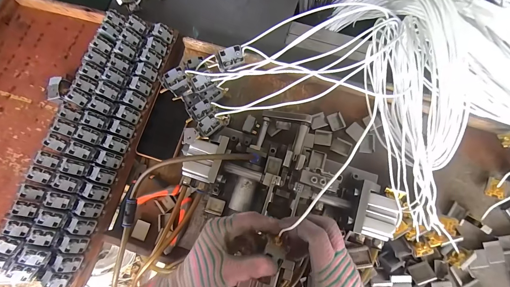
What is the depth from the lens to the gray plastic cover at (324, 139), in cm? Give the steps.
Edges: (314, 136), (331, 139)
Actual span parallel to the image plane ≈ 3.3 cm
Span in pixels = √((331 - 314)² + (139 - 136)²) = 17 px
Focal length ≈ 250 px
Distance = focal length × actual span / span in pixels = 250 × 3.3 / 17 = 48.5 cm
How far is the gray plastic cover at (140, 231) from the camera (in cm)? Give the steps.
Edges: (144, 221), (136, 239)
Actual span parallel to the image plane ≈ 3.4 cm
Span in pixels = √((144 - 136)² + (239 - 221)²) = 20 px
Distance = focal length × actual span / span in pixels = 250 × 3.4 / 20 = 42.5 cm
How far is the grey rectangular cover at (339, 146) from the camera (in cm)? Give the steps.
Edges: (331, 142), (351, 150)
Actual span parallel to the image plane ≈ 3.8 cm
Span in pixels = √((351 - 331)² + (150 - 142)²) = 22 px
Distance = focal length × actual span / span in pixels = 250 × 3.8 / 22 = 43.2 cm
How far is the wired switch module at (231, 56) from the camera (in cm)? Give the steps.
Edges: (217, 63), (243, 53)
Actual span parallel to the image plane ≈ 3.7 cm
Span in pixels = √((243 - 217)² + (63 - 53)²) = 28 px
Distance = focal length × actual span / span in pixels = 250 × 3.7 / 28 = 33.0 cm
